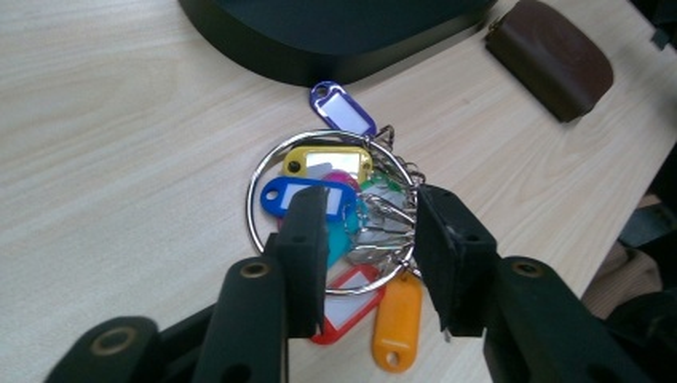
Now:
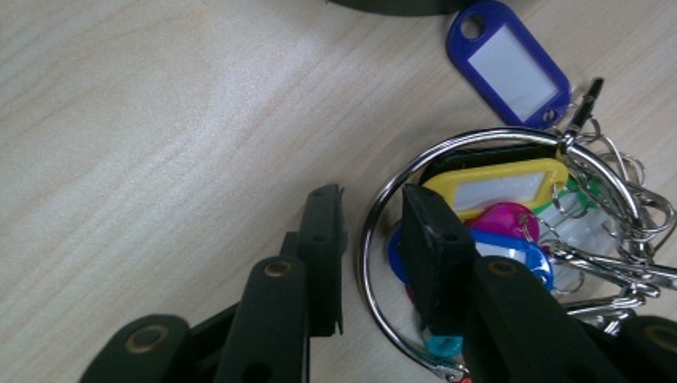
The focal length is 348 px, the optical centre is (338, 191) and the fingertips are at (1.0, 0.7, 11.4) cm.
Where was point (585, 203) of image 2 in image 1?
[392, 188]
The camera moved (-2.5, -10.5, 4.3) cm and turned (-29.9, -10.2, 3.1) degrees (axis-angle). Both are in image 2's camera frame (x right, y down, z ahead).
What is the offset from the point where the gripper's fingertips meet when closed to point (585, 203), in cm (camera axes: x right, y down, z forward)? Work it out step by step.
Match in image 1: (392, 188)
Lens distortion: small
Corrected for the turn = (392, 188) rotated by (29.9, 10.2, -3.1) degrees = (468, -25)
Parallax in y = -25 − 203 = -228 px
Pixels from centre = -25 − 191 = -216 px
Depth = (focal length × move down − pixels from centre × move ahead) ÷ parallax = (348 × (-10.5) − (-216) × 4.3) ÷ (-228) = (-3654 − (-928.8)) ÷ (-228) = -2725.2 ÷ (-228) = 12.0 cm
Right of the camera = (x − centre x) × depth ÷ focal length = (585 − 338) × 12.0 ÷ 348 = 8.5 cm
Down from the camera = (y − centre y) × depth ÷ focal length = (203 − 191) × 12.0 ÷ 348 = 0.4 cm
Offset = (right, down, depth) − fingertips = (8.5, 0.4, 12.0) − (1.0, 0.7, 11.4) = (7.5, -0.3, 0.6) cm
Is that point where the fingertips would close? no
